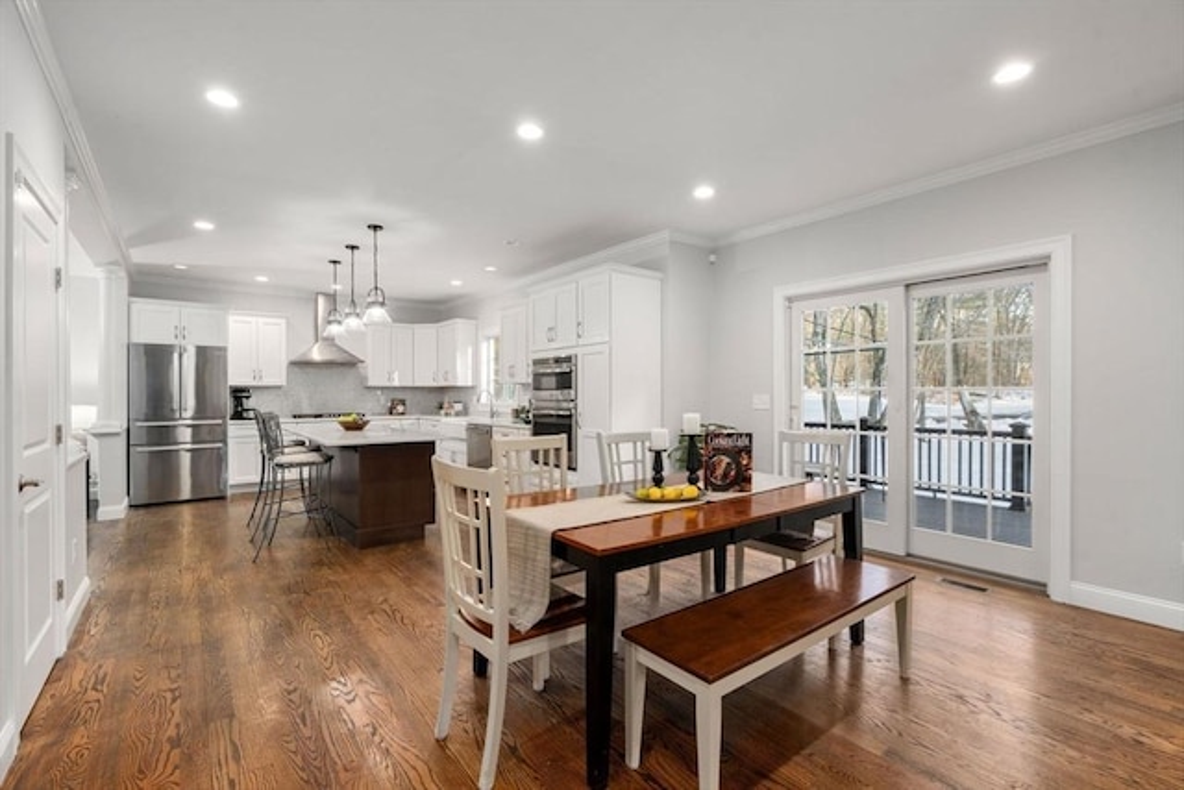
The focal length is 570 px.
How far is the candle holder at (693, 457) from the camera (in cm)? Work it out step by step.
Edge pixels: (692, 434), (694, 486)
Actual span ≈ 25.8 cm
Span in pixels = √((694 - 692)² + (486 - 434)²) = 52 px
Distance = focal length · actual span / span in pixels = 570 · 25.8 / 52 = 282.8 cm
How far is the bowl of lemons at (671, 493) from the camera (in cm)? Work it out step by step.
Edge pixels: (632, 495), (702, 492)
Actual span ≈ 31.0 cm
Span in pixels = √((702 - 632)² + (495 - 492)²) = 70 px
Distance = focal length · actual span / span in pixels = 570 · 31.0 / 70 = 252.4 cm
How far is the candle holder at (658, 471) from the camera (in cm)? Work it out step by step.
Edge pixels: (658, 449), (658, 487)
Actual span ≈ 17.7 cm
Span in pixels = 487 - 449 = 38 px
Distance = focal length · actual span / span in pixels = 570 · 17.7 / 38 = 265.5 cm
